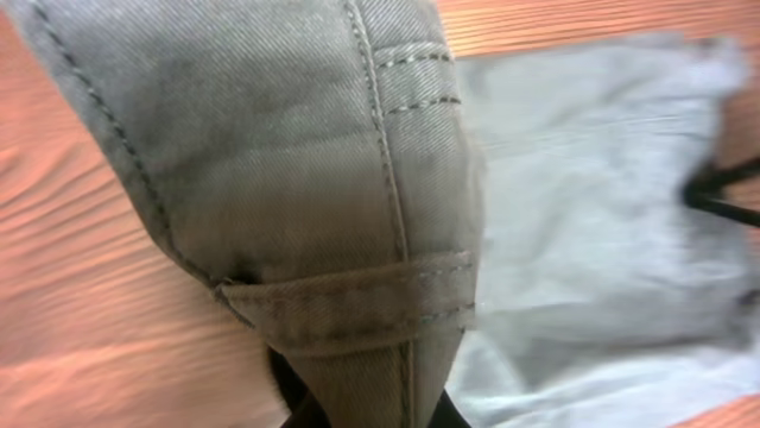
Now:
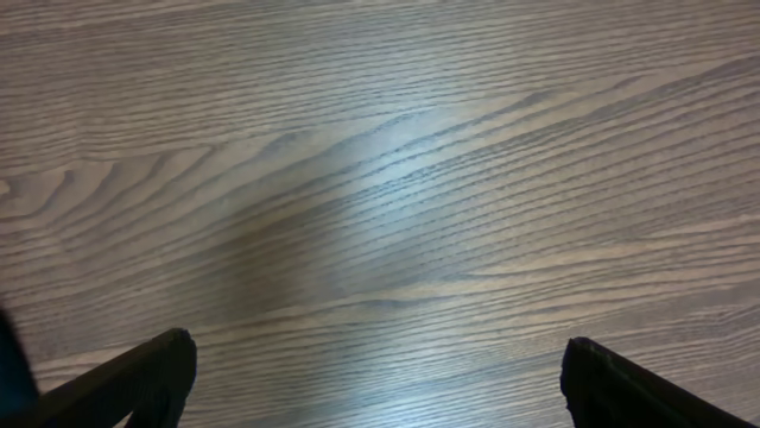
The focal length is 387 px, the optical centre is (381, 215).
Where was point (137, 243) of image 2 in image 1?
[90, 234]
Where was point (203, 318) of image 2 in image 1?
[166, 314]
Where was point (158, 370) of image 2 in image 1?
on the gripper
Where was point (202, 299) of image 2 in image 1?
[165, 293]
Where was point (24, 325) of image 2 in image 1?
out of view
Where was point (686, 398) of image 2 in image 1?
on the gripper
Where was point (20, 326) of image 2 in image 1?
out of view
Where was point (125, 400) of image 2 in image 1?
on the gripper
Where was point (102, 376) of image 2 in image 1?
on the gripper
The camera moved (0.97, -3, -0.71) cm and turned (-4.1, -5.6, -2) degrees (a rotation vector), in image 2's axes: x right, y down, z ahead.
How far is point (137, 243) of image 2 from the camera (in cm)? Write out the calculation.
In image 1: (90, 234)
Lens distortion: small
Without the rotation = (90, 234) rotated by (4.1, 5.6, 2) degrees = (145, 197)
Parallax in y = 197 - 243 = -46 px
Pixels from centre = 197 - 215 = -18 px
Depth = (focal length · move down - pixels from centre · move ahead) / parallax = (387 · (-3) - (-18) · (-0.71)) / (-46) = (-1161 - 12.78) / (-46) = -1173.78 / (-46) = 25.5 cm
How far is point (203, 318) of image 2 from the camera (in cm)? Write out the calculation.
In image 1: (166, 314)
Lens distortion: small
Without the rotation = (166, 314) rotated by (4.1, 5.6, 2) degrees = (213, 275)
Parallax in y = 275 - 318 = -43 px
Pixels from centre = 275 - 215 = 60 px
Depth = (focal length · move down - pixels from centre · move ahead) / parallax = (387 · (-3) - 60 · (-0.71)) / (-43) = (-1161 - (-42.6)) / (-43) = -1118.4 / (-43) = 26.0 cm
